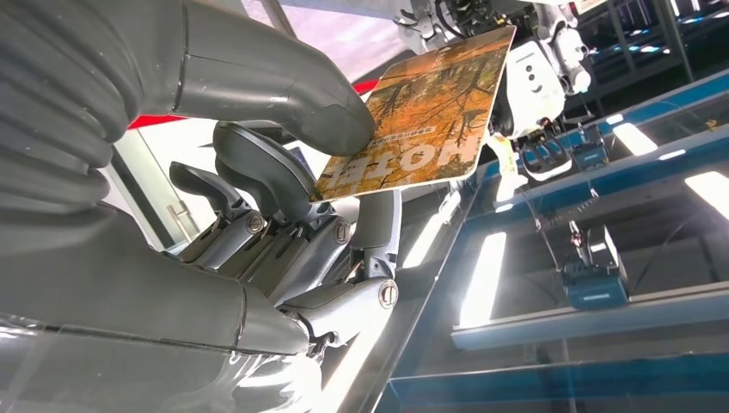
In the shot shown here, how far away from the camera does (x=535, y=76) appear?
1635 mm

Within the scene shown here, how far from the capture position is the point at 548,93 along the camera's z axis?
1658 millimetres

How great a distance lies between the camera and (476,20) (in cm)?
167.9

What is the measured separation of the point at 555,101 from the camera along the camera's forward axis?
65.77 inches

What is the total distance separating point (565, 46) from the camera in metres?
1.766

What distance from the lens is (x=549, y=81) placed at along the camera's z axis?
164.6 cm
